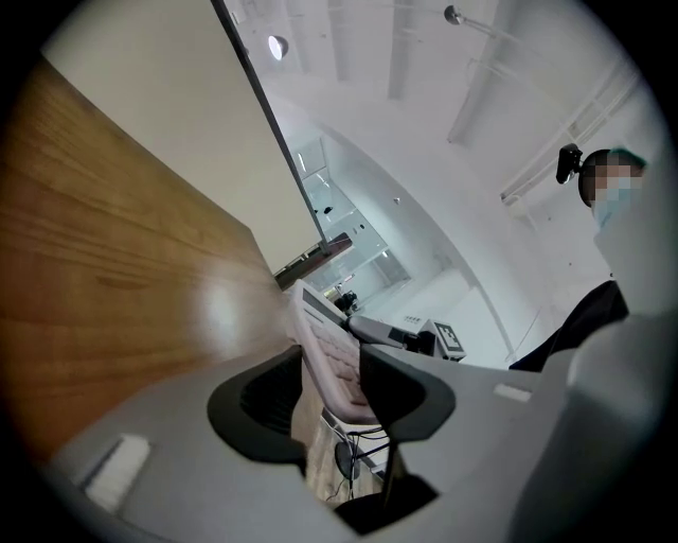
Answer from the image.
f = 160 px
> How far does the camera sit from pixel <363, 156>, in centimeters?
Pixel <363, 156> sits about 192.6 centimeters away.
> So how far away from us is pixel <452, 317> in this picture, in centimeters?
Looks like 138.0 centimeters.
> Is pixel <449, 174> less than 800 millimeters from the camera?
Nope
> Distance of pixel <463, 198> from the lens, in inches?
It's roughly 62.3 inches from the lens.
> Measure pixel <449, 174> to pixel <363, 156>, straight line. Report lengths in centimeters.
About 118.3 centimeters, straight-line.
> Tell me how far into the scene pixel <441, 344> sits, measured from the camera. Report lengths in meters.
Depth: 0.181 meters.
